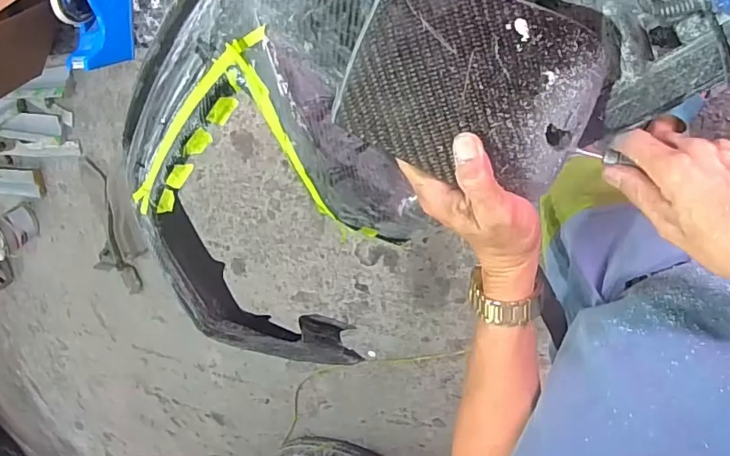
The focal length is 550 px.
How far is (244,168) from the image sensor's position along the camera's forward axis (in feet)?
5.439

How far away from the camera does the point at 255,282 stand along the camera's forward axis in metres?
1.861

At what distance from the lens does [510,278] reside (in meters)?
0.362

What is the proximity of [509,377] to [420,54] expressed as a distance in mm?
235

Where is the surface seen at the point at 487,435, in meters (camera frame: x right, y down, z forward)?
(0.082, 0.160, 0.391)

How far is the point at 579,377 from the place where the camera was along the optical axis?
0.351 meters

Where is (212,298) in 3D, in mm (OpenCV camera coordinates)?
(-237, 111, 809)

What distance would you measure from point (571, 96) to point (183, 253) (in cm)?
61.7

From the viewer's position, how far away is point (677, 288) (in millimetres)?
350

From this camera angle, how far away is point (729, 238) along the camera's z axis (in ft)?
0.845

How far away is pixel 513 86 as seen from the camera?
301mm

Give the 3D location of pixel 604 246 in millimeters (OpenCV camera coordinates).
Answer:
(247, 24, 534)

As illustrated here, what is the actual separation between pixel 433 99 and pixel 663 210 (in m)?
0.154

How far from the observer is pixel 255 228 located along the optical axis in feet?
5.766

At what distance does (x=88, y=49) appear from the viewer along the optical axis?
590mm
